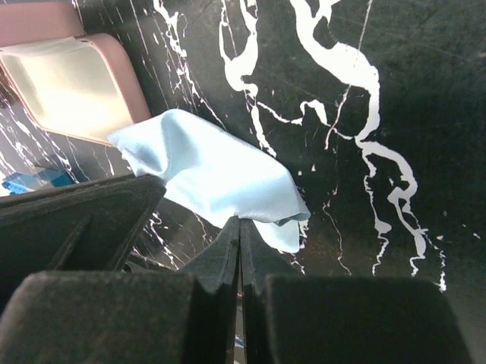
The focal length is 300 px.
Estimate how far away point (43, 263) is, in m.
0.119
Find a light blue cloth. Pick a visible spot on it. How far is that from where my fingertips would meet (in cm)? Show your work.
Where the fingertips would meet: at (240, 224), depth ≈ 14.9 cm
Light blue cloth: at (213, 174), depth ≈ 16.7 cm
Ahead = object depth − fingertip depth = 16.7 − 14.9 = 1.8 cm
Right of the fingertips ≈ -1.5 cm
Down from the fingertips ≈ -2.6 cm
Straight-line distance = √(ahead² + right² + down²) = √(1.8² + (-1.5)² + (-2.6)²) = 3.5 cm
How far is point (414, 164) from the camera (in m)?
0.107
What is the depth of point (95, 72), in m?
0.193
